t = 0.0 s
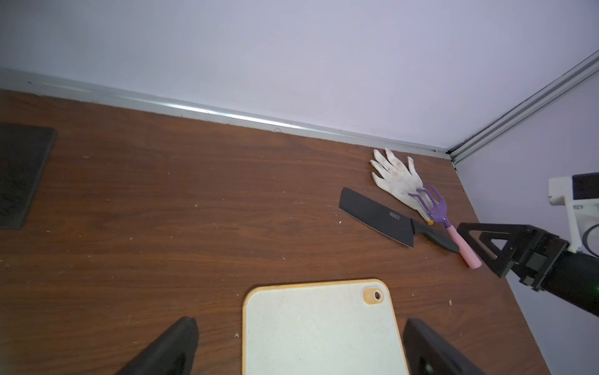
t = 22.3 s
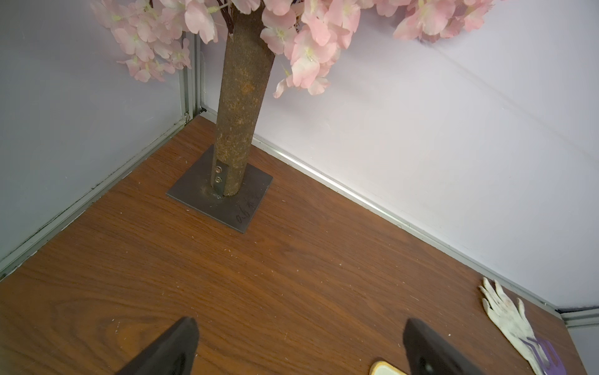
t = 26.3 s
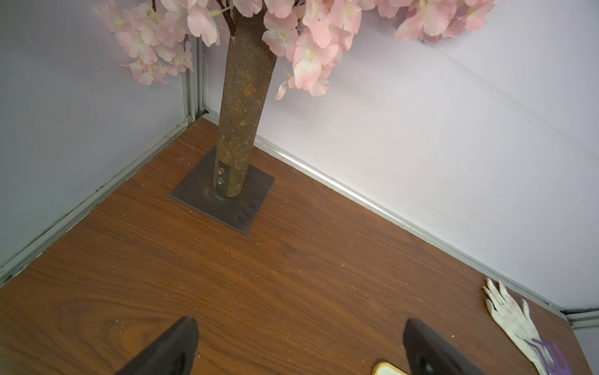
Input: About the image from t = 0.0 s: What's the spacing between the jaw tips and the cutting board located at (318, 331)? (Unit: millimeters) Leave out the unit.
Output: 254
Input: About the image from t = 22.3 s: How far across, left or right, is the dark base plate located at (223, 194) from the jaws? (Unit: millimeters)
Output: left 140
